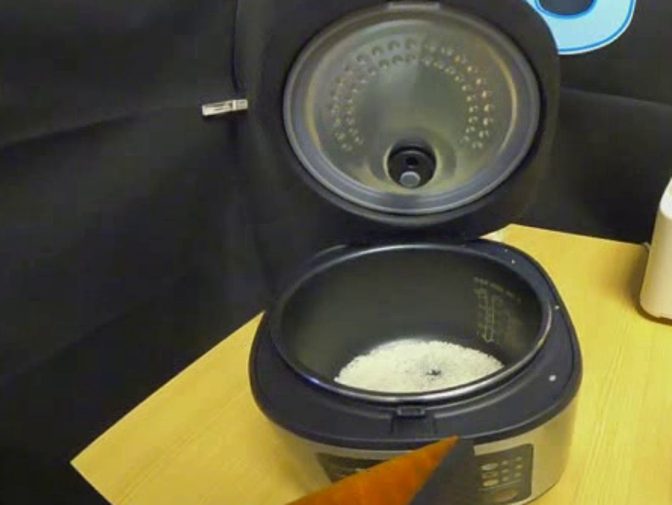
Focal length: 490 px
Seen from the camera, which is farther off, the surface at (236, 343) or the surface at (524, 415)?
The surface at (236, 343).

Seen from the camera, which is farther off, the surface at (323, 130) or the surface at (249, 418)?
The surface at (249, 418).

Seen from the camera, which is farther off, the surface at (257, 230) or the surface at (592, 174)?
The surface at (257, 230).

